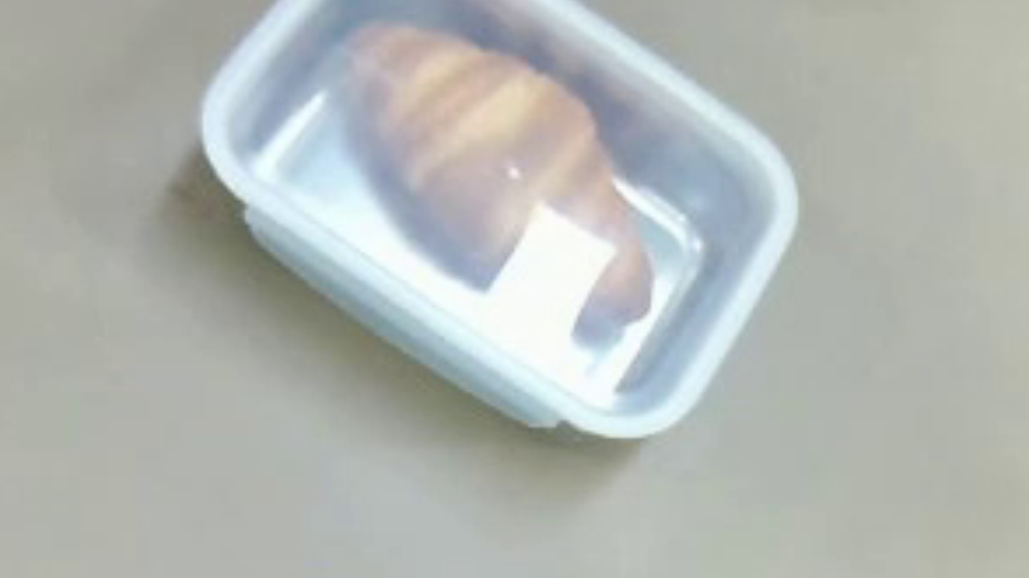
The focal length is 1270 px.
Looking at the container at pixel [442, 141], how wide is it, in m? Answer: I'd say 0.138 m.
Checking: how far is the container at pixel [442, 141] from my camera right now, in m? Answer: Approximately 0.439 m.
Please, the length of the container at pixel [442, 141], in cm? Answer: Approximately 19.5 cm.
